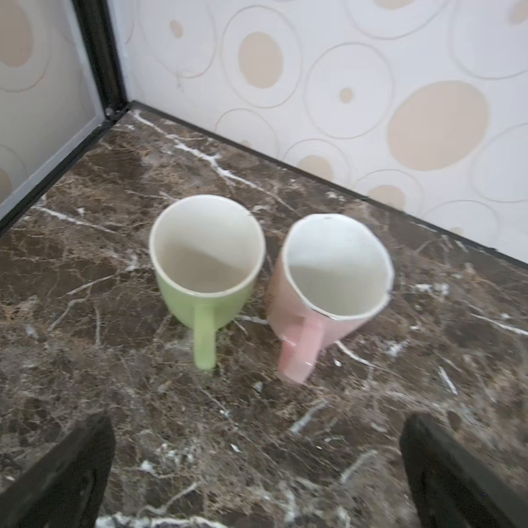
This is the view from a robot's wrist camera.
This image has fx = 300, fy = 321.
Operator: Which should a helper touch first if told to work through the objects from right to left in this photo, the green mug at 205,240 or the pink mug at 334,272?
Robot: The pink mug.
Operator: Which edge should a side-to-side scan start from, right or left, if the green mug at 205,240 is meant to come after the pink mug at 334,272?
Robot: Right.
